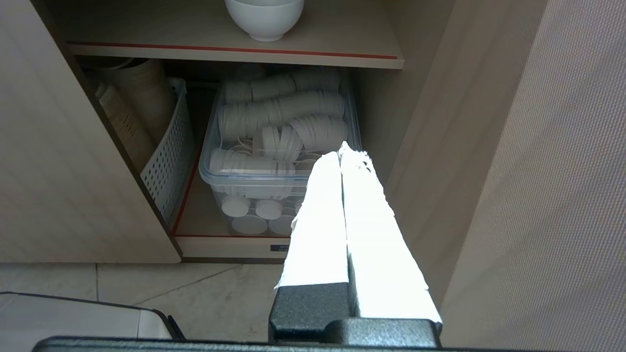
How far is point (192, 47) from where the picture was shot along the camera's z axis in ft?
1.46

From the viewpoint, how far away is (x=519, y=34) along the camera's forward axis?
0.22 metres

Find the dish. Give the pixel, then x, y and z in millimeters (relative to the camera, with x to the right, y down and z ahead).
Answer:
[264,18], at (-70, -216, 423)

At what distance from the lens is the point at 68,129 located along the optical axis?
39.1 cm

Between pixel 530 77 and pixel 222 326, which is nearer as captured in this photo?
pixel 530 77

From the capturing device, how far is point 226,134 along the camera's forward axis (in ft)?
2.16

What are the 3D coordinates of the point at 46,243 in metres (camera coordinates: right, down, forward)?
(-0.544, 0.133, 0.623)

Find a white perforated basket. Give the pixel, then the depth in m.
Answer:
(168, 147), 0.676 m

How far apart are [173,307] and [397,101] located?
2.092ft

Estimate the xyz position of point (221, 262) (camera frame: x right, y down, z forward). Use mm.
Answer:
(-230, 209, 766)

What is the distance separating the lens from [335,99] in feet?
2.36

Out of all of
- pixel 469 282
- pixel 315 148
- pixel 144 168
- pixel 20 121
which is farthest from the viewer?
pixel 315 148

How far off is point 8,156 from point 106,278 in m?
0.40

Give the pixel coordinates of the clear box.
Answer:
[279, 161]

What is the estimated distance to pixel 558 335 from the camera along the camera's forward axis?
211mm

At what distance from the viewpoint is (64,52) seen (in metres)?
0.33

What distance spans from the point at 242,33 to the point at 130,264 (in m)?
0.61

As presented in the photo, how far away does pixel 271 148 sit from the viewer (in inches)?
24.56

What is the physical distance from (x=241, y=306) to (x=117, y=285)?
293mm

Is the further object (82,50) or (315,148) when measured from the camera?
(315,148)
